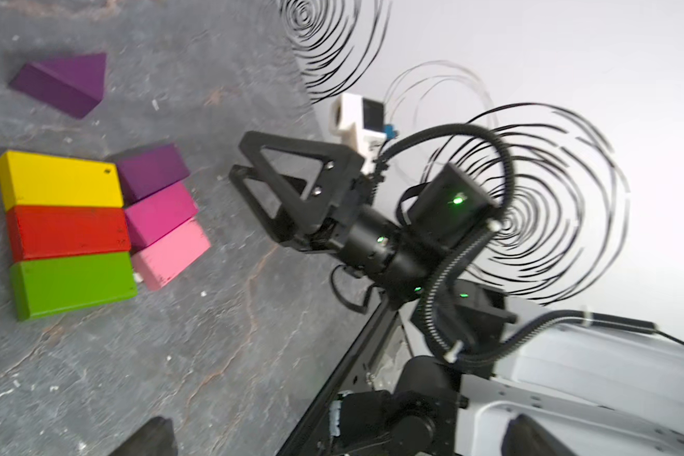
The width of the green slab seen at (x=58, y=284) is 2.9 cm.
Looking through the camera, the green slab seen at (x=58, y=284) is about 20.0 cm away.
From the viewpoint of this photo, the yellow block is 20.7 cm away.
